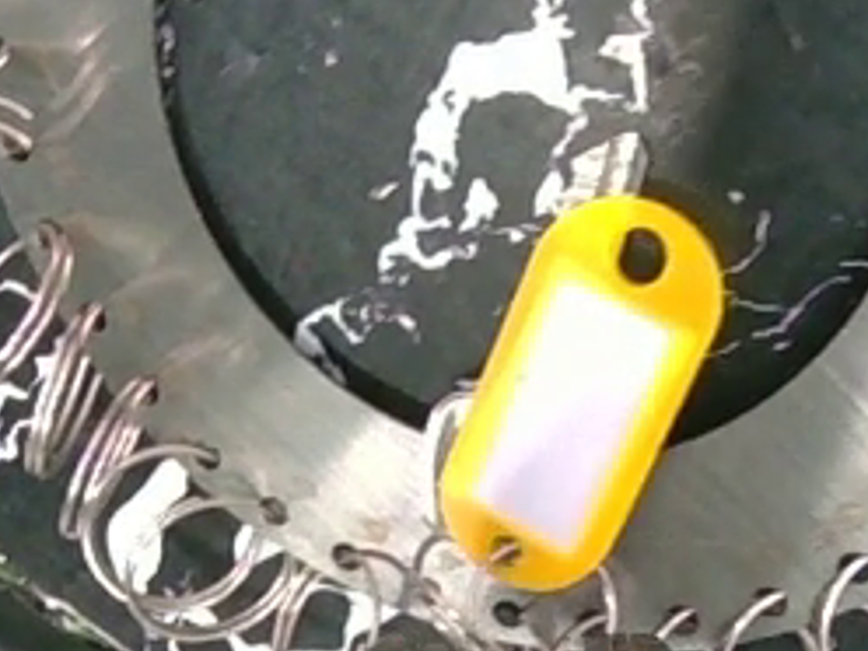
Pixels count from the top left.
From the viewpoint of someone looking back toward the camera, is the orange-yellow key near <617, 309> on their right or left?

left

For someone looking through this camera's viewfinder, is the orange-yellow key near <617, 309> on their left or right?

right

